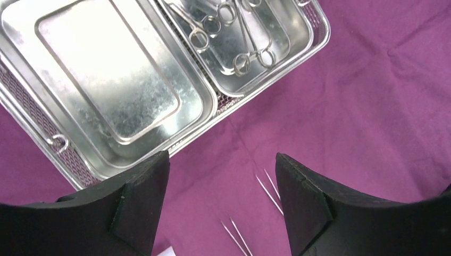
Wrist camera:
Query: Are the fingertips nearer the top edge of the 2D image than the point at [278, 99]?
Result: No.
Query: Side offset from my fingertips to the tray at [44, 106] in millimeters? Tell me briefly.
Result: About 179 millimeters left.
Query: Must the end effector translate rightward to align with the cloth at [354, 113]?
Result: yes
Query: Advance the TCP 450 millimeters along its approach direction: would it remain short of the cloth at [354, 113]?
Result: no
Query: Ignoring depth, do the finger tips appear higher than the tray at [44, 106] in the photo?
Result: No.
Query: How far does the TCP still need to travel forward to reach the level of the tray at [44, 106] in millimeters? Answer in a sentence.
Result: It's 81 millimeters.
